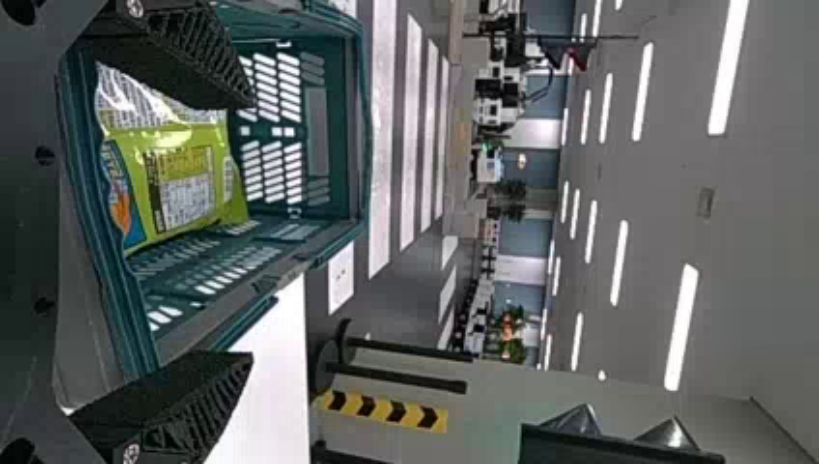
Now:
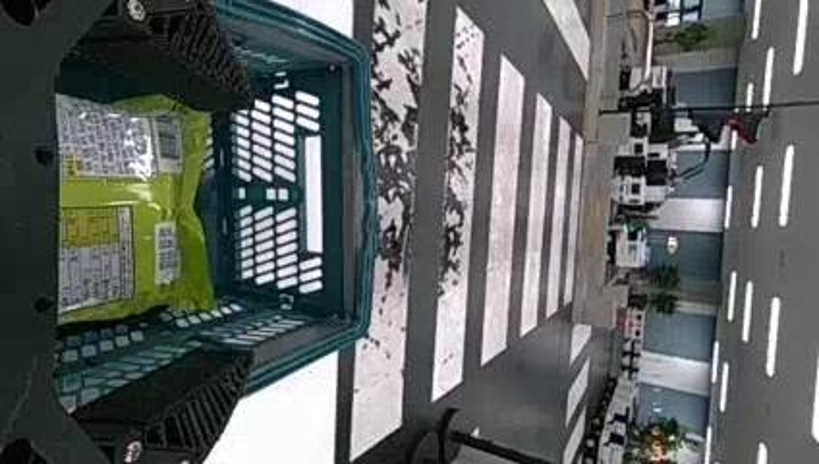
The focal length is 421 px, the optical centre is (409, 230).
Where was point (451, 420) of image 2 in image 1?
[346, 329]
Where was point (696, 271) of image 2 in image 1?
[539, 183]
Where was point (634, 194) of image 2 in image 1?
[492, 115]
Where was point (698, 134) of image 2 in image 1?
[544, 59]
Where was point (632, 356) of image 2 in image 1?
[490, 260]
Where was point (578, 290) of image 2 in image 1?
[447, 205]
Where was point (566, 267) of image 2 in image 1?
[437, 185]
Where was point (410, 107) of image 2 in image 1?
hidden
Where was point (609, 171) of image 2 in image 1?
[471, 93]
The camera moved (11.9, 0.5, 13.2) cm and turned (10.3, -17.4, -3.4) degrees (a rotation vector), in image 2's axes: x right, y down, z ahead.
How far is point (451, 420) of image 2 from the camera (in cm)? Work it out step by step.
Match in image 1: (346, 329)
Lens distortion: small
Without the rotation = (346, 329) rotated by (-10.3, 17.4, 3.4) degrees = (467, 413)
Disparity in x = 467 - 451 = 16 px
Pixels from centre = 467 - 409 = 58 px
Depth = (focal length * move right - pixels from centre * move ahead) / disparity = (421 * 11.9 - 58 * 13.2) / 16 = (5009.9 - 765.6) / 16 = 4244.3 / 16 = 265.3 cm
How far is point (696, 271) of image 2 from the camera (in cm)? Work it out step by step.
Match in image 1: (539, 183)
Lens distortion: small
Without the rotation = (539, 183) rotated by (-10.3, 17.4, 3.4) degrees = (699, 271)
Disparity in x = 699 - 696 = 3 px, too small to triangulate
Estimated depth: about 1213.0 cm
